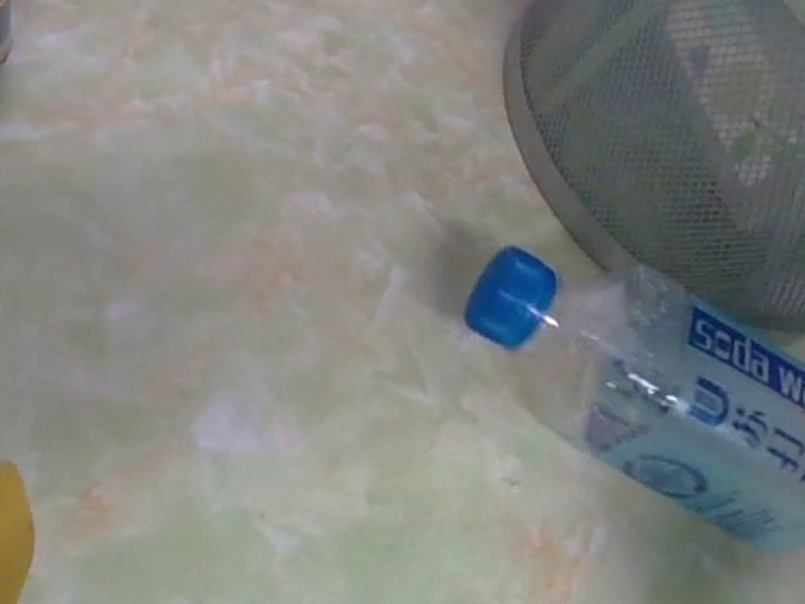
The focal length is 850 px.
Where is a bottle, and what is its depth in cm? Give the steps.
Location: (638, 372)
Endpoints: (623, 471), (722, 315)
Apparent size = √((722 - 623)² + (471 - 315)²) = 185 px
Physical size ≈ 6.5 cm
Depth = focal length × physical size / apparent size = 850 × 6.5 / 185 = 29.9 cm
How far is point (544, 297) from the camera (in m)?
0.28
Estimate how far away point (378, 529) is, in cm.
25.7
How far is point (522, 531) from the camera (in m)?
0.28
